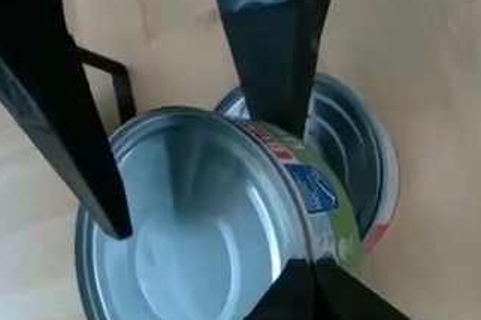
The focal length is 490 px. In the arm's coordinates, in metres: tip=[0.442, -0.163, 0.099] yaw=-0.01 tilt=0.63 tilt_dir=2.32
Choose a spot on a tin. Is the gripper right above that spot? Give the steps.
Tin: at (344, 133)
Where the gripper would land: (397, 271)
Error right in the image ≈ -0.013 m
Error up in the image ≈ 0.053 m
Image right, in the arm's axes = (cos(yaw), sin(yaw)) = (cos(-0.01), sin(-0.01)) = (1.000, -0.010)
Image up, in the arm's axes = (-sin(yaw), cos(yaw)) = (0.010, 1.000)
Move = error right × image right + error up × image up = -0.013 × (1.000, -0.010) + 0.053 × (0.010, 1.000) = (-0.012, 0.053) m
Goal = tip + move = (0.442, -0.163) + (-0.012, 0.053) = (0.430, -0.110) m
Distance to move = √((-0.012)² + 0.053²) = 0.054 m
Lined up (within 0.02 m)? 0.054 ≥ 0.02, so no
